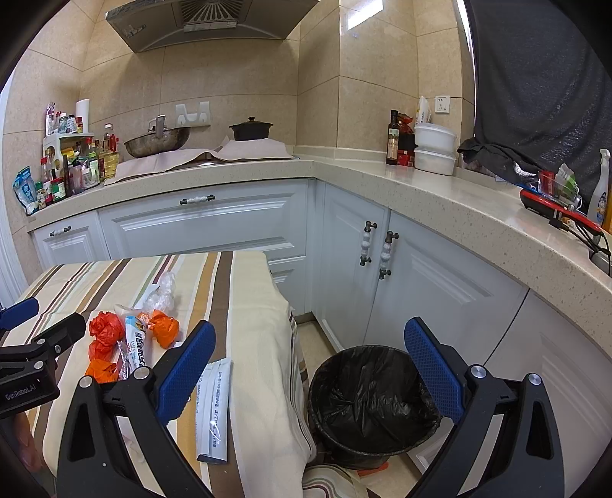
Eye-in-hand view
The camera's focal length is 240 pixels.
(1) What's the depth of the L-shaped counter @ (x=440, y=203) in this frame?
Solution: Roughly 32.7cm from the viewpoint.
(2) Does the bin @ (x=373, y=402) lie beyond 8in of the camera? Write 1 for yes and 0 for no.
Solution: 1
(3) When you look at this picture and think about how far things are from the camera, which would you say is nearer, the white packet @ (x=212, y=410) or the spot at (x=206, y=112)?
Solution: The white packet @ (x=212, y=410) is in front.
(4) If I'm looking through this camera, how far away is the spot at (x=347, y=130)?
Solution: Approximately 83.0cm.
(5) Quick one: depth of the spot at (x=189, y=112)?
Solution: Approximately 89.4cm.
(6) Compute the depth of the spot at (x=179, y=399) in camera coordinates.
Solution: The camera is 6.8cm from the spot at (x=179, y=399).
